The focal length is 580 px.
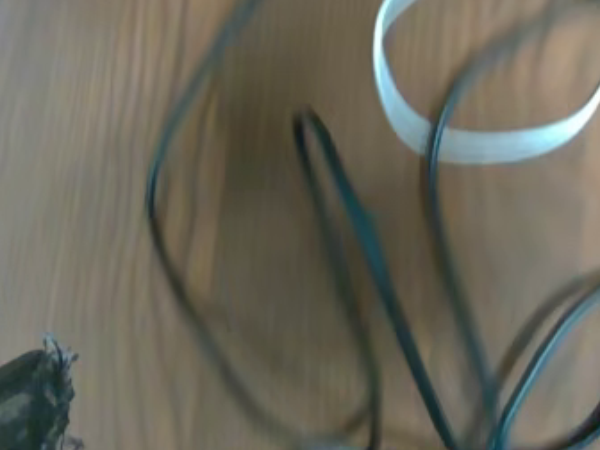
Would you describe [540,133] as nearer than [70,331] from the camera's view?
Yes

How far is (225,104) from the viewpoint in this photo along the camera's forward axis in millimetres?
327

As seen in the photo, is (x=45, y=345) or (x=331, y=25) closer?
(x=331, y=25)

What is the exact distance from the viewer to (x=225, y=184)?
31.9 centimetres

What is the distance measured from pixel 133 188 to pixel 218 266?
0.270ft

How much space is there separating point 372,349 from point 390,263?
40mm

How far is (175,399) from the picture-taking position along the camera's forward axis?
0.315m

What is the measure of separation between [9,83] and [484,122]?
34.8 centimetres

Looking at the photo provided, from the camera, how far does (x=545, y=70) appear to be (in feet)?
0.795

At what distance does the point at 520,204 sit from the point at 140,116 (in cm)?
23.2

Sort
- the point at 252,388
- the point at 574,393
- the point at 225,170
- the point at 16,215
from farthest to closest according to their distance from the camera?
the point at 16,215 → the point at 225,170 → the point at 252,388 → the point at 574,393

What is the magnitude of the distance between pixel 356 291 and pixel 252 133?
0.106 metres

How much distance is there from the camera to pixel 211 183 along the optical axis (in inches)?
12.77

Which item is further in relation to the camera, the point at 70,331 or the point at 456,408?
the point at 70,331

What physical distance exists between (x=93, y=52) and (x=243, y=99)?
0.440 ft

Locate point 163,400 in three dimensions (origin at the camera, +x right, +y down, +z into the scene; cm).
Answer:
(-7.2, 9.4, 31.9)

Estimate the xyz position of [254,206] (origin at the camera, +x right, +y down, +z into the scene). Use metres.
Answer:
(-0.023, -0.010, 0.308)

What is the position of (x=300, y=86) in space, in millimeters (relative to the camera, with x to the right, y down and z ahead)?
(1, -73, 304)

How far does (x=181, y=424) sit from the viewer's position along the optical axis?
311mm

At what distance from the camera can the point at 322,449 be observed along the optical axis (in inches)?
10.65

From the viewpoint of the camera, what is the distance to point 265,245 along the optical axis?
30.1 cm

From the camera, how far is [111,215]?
1.175ft

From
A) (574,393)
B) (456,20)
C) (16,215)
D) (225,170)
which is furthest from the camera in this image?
(16,215)
